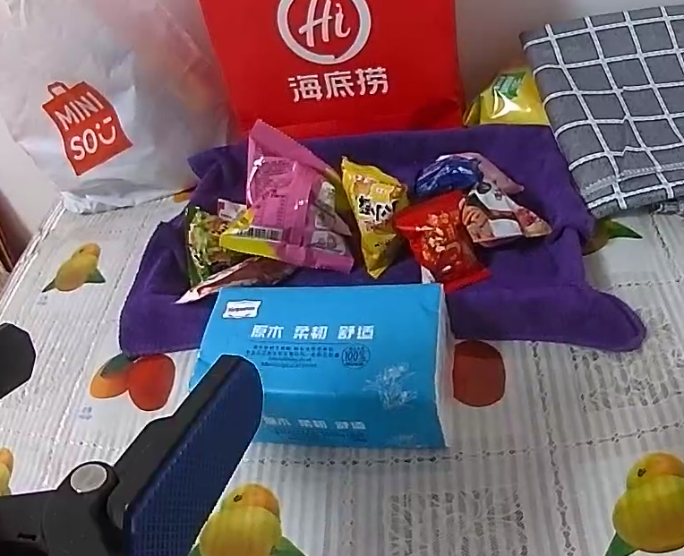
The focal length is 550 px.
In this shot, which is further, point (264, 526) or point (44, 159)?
point (44, 159)

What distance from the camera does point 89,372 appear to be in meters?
0.434

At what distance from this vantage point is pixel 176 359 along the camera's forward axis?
42.5 centimetres

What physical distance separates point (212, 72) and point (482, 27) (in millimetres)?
297

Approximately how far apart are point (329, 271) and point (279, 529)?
20.9 cm

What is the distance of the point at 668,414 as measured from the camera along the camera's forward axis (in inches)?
11.45

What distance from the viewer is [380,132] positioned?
1.690ft

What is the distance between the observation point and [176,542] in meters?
0.084

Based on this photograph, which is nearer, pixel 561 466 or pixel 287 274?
pixel 561 466

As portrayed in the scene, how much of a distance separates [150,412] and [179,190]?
0.884 ft

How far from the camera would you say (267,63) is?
48.6 centimetres

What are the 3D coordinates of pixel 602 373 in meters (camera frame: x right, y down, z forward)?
(0.165, 0.066, 0.326)

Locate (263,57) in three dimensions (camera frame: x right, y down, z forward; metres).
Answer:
(-0.080, -0.198, 0.482)

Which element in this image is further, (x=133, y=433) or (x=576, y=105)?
(x=576, y=105)

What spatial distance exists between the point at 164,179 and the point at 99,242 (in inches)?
3.86

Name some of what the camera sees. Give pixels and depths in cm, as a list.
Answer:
- pale flat sachet (501, 212): 39.3 cm

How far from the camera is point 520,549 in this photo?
266 mm

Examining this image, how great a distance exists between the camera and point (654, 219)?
40.3 cm
